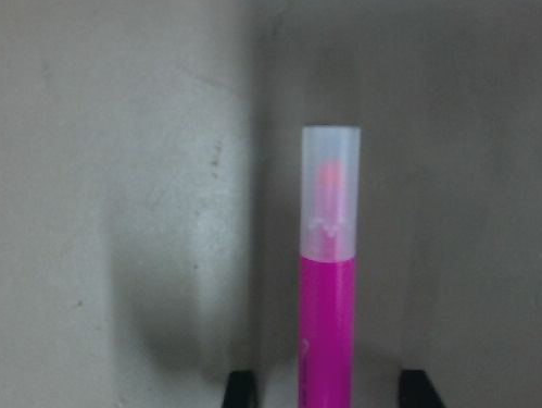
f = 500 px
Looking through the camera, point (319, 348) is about 0.138 metres away.
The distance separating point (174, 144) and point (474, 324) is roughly 0.103 metres.
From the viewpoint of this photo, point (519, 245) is 0.146 metres away.
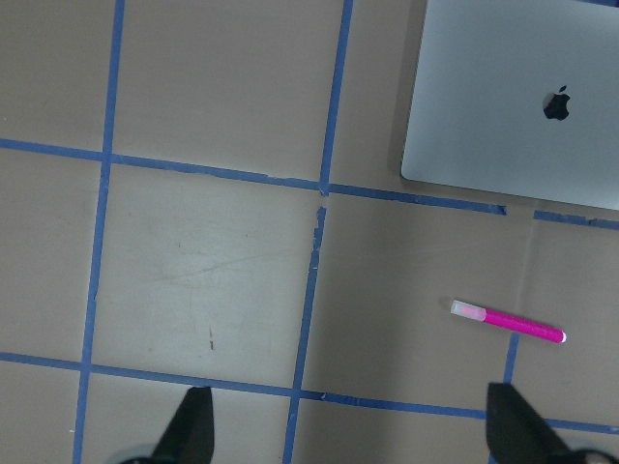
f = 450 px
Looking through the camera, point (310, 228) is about 0.499 metres away.
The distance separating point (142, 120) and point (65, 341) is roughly 0.264 metres.
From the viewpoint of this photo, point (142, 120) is 0.486 metres away.
